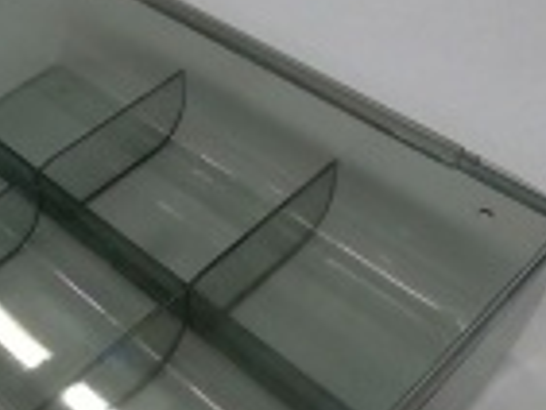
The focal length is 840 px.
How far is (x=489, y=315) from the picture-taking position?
18.2 cm

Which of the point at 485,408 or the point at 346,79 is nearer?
the point at 485,408

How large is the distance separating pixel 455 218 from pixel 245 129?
7.0 cm

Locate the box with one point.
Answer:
(145, 234)

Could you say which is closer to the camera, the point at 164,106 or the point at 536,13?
the point at 164,106

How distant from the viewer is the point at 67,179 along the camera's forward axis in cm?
24.4

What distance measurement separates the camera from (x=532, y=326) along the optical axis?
236 mm

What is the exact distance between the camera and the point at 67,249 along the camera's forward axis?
23.6 cm

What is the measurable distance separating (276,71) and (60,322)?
0.297ft

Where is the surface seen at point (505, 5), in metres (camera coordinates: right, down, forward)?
(0.086, -0.076, 0.336)

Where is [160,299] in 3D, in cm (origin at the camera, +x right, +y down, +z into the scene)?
(-3.0, 2.5, 21.8)

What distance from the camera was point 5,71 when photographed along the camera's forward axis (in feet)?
0.909

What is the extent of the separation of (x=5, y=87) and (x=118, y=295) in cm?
9.9

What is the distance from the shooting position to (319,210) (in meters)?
0.244

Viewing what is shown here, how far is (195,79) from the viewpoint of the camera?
0.257 metres

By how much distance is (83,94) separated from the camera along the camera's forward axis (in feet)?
0.945

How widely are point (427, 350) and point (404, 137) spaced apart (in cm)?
5.5

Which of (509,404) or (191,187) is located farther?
(191,187)
